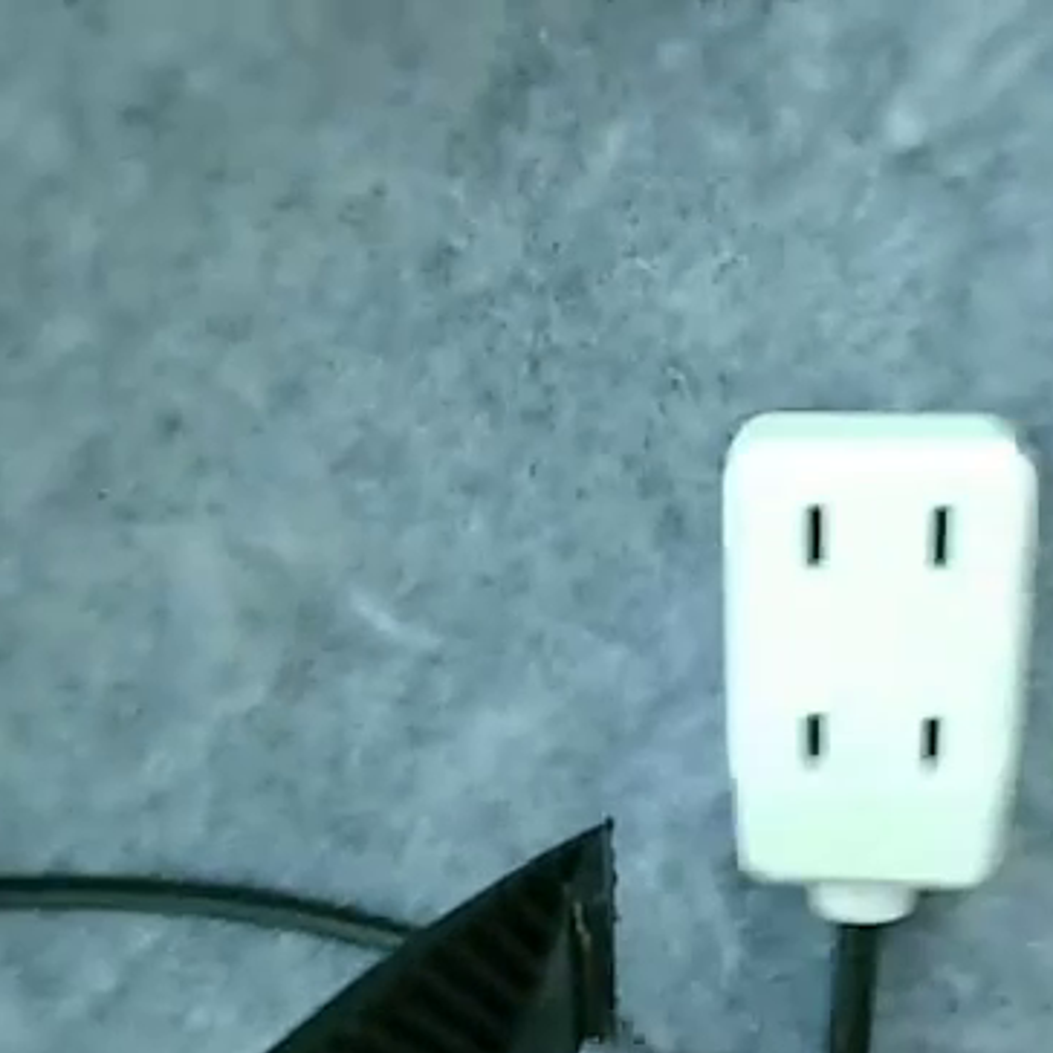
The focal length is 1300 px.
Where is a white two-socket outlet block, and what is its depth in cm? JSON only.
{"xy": [883, 652], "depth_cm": 13.2}
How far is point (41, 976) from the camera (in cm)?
17.6
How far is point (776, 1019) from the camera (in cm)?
16.9
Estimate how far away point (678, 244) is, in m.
0.14
